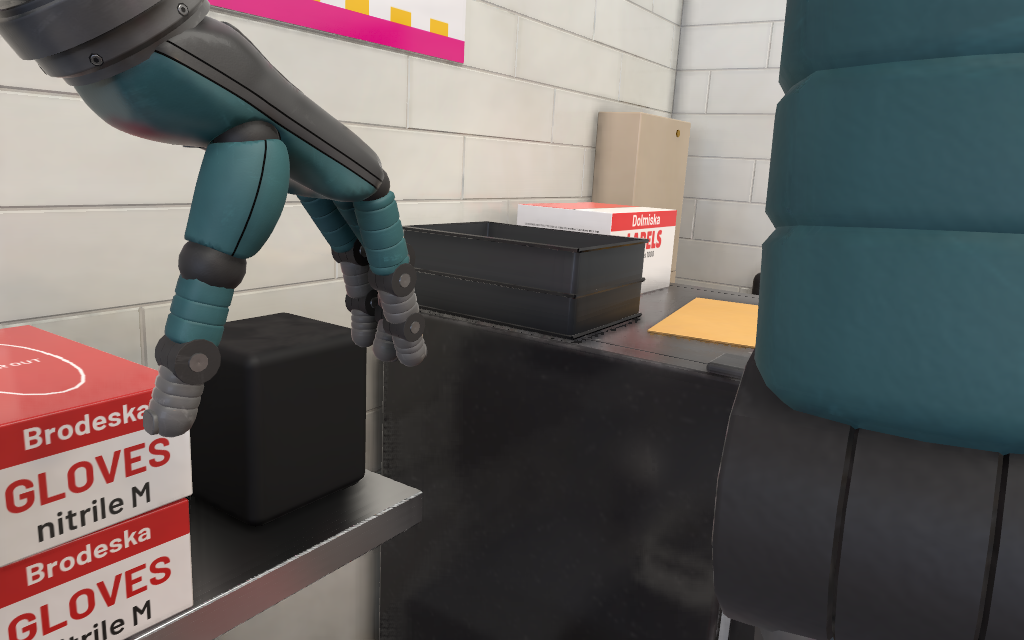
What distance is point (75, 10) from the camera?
0.204m

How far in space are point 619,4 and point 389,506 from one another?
1.218m

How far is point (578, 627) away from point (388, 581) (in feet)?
1.094

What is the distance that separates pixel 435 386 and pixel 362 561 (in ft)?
1.100

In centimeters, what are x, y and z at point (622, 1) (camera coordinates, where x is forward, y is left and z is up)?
(150.9, -23.3, 67.1)

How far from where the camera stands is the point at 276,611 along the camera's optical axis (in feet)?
3.213

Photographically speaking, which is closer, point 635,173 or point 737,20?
point 635,173

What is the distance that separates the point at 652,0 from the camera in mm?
1624

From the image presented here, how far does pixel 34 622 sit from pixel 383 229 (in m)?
0.345

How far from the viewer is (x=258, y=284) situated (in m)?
0.872

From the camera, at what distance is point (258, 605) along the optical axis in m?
0.567

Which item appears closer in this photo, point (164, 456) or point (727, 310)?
point (164, 456)

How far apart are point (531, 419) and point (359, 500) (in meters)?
0.273

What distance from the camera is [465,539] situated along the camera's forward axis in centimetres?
99.4

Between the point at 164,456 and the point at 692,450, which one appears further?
the point at 692,450

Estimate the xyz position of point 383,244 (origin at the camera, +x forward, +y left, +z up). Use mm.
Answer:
(309, 55, 33)

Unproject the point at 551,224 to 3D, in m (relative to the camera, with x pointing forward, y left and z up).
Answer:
(1.160, -0.064, 0.155)

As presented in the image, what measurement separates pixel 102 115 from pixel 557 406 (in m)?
0.681

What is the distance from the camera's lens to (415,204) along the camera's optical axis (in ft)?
3.550

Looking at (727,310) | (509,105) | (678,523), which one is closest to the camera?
(678,523)

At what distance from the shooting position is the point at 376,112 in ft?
3.232

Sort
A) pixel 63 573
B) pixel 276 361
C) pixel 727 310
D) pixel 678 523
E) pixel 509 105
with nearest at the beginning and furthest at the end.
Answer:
pixel 63 573 → pixel 276 361 → pixel 678 523 → pixel 727 310 → pixel 509 105

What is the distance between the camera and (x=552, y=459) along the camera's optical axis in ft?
2.922
